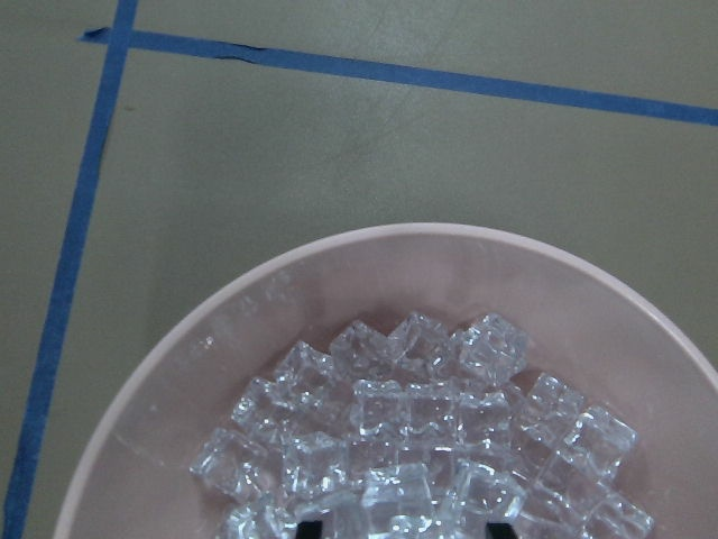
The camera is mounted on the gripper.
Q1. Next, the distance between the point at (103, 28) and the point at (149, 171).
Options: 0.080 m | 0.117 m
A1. 0.080 m

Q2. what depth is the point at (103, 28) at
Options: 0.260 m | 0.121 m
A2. 0.260 m

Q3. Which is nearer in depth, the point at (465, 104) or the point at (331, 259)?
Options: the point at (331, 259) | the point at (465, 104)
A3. the point at (331, 259)

